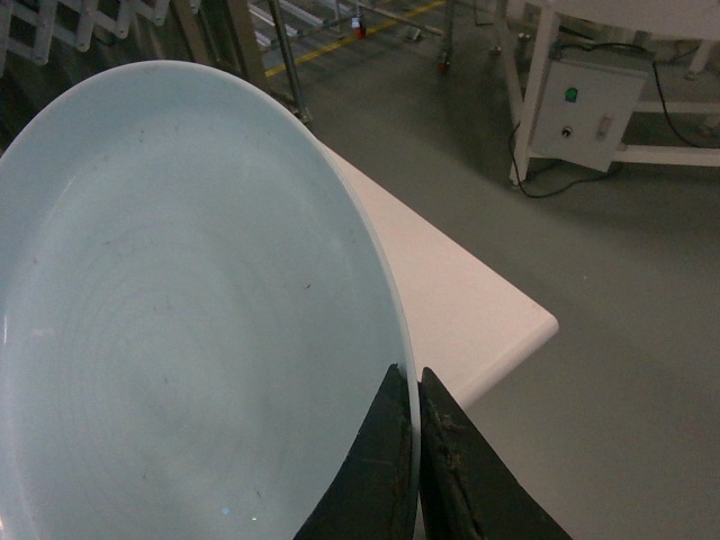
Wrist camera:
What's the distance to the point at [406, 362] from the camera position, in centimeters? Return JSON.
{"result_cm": 9.0}

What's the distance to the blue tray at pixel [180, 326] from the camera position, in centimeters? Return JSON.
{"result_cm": 13.4}

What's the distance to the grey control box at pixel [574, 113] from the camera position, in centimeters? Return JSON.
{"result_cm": 131.1}

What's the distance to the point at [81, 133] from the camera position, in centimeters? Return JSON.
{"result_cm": 13.8}

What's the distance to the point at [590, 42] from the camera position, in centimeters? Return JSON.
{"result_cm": 131.3}

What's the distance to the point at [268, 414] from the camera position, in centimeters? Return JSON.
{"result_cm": 12.2}

